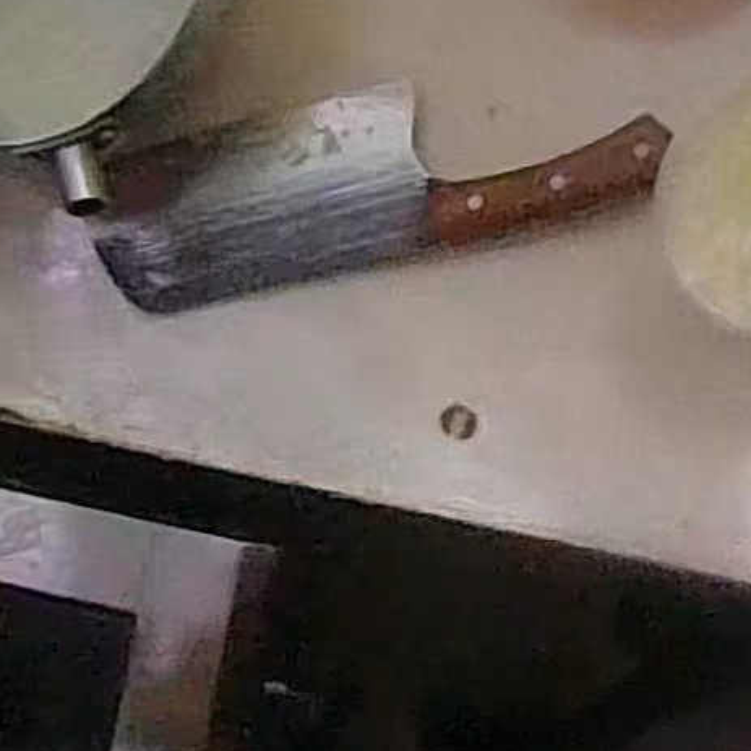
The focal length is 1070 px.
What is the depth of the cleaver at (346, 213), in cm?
50.6
